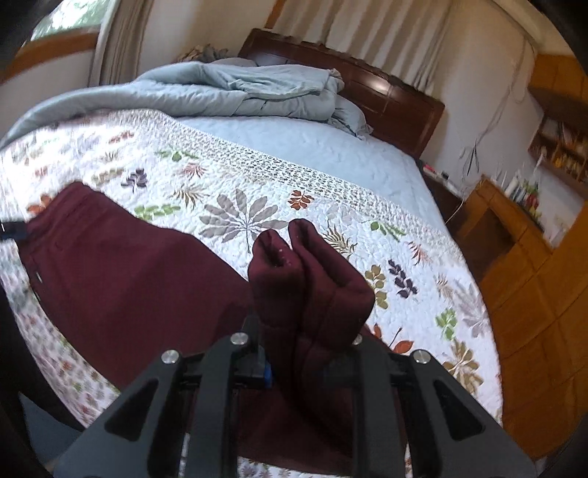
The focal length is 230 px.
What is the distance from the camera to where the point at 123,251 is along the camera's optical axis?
23.5 centimetres

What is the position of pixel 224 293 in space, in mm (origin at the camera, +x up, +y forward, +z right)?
(-61, 253, -83)

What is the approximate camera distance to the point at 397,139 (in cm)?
158.6

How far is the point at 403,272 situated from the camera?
0.41 meters

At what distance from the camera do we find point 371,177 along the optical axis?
0.80 m

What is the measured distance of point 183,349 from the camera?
0.631 feet

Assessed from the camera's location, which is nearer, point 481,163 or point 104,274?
point 104,274

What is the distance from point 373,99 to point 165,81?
1.50m

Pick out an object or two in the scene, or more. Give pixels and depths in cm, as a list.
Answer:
- headboard (386, 99): 145.8 cm

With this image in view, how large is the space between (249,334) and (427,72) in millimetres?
2078

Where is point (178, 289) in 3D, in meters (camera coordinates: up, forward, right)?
(-0.056, 0.234, -0.136)

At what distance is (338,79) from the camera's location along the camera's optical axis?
1.27 m

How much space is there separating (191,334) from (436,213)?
992 mm

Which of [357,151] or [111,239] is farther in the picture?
[357,151]

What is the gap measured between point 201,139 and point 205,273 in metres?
0.55

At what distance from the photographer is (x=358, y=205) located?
0.57m

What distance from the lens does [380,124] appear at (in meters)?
1.56

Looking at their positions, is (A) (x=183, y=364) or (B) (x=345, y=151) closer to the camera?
(A) (x=183, y=364)
